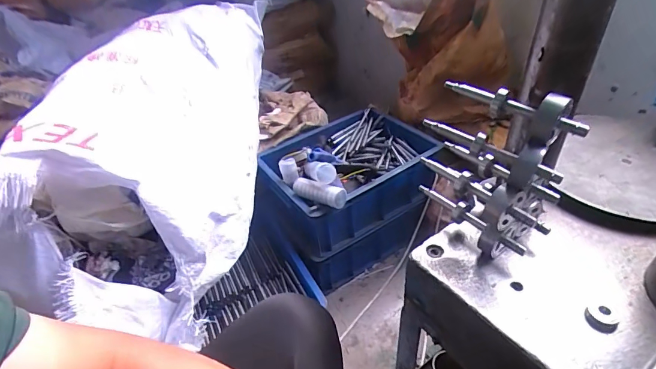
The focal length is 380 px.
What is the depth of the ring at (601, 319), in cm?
40.9
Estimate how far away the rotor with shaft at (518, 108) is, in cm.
43.4
